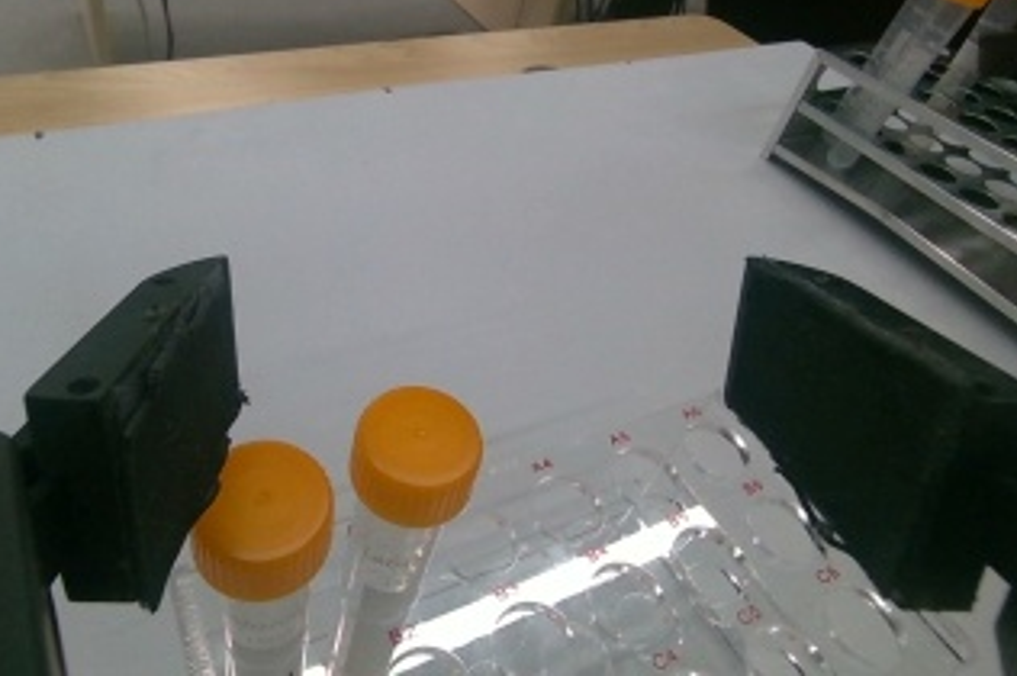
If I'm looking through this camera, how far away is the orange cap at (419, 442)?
That's 11.1 centimetres.
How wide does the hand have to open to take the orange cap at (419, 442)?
Roughly 2.0 centimetres.
